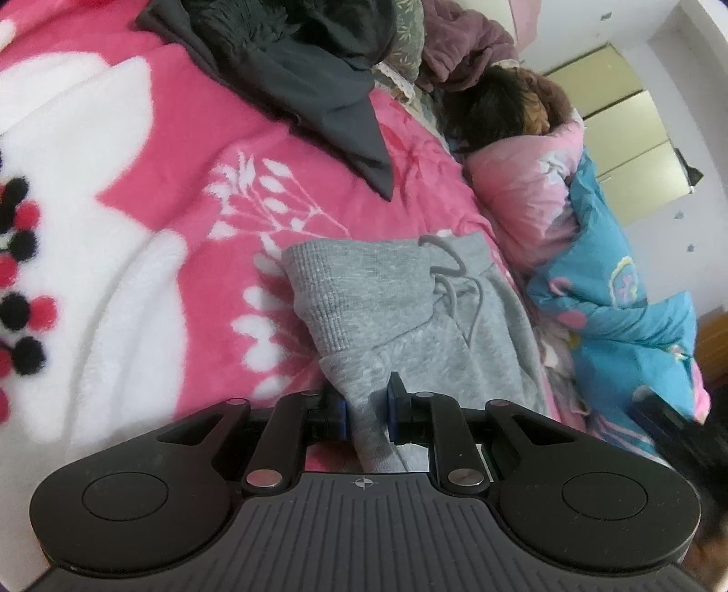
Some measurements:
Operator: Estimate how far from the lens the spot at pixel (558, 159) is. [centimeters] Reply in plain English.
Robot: The depth at the spot at pixel (558, 159) is 60.1 centimeters.
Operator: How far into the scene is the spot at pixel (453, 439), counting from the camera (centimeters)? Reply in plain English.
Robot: The range from the camera to the spot at pixel (453, 439) is 7.8 centimeters.
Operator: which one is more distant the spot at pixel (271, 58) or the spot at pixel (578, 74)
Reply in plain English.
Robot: For the spot at pixel (271, 58) versus the spot at pixel (578, 74), the deeper object is the spot at pixel (578, 74).
